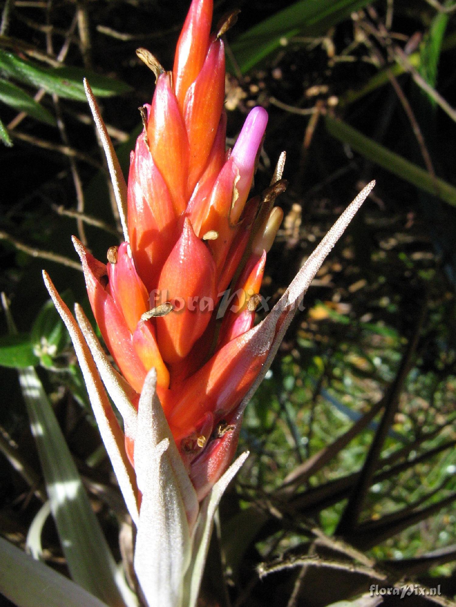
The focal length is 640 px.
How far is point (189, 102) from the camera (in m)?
0.148
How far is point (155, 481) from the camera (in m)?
0.150
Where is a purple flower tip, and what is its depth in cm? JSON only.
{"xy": [250, 139], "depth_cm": 15.1}
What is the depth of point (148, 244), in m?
0.155
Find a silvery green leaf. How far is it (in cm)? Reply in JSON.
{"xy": [99, 405], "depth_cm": 16.2}
